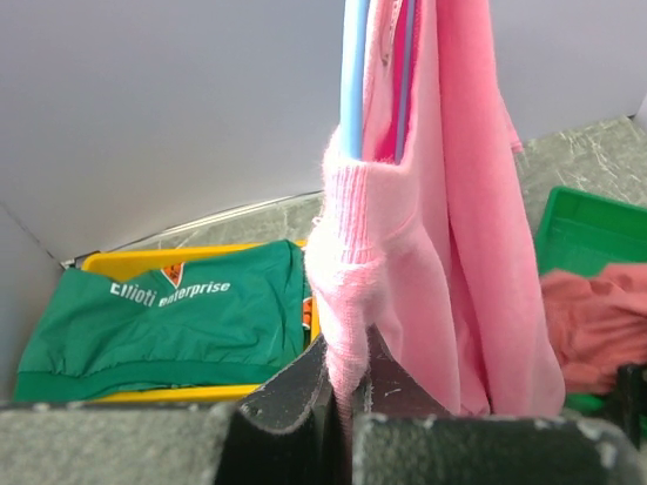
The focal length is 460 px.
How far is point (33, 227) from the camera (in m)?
0.73
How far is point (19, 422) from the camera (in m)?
0.03
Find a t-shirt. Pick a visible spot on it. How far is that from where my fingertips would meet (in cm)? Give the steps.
Where the fingertips would meet: at (355, 327), depth ≈ 14.9 cm
T-shirt: at (217, 320), depth ≈ 66.0 cm
Forward = object depth - fingertip depth = 66.0 - 14.9 = 51.1 cm
Right of the fingertips ≈ -21.9 cm
Down from the fingertips ≈ 5.0 cm
Distance = sqrt(forward^2 + right^2 + down^2) = sqrt(51.1^2 + (-21.9)^2 + 5.0^2) = 55.8 cm
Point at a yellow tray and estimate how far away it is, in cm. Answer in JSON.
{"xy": [121, 267], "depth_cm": 72.2}
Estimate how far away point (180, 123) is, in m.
0.69
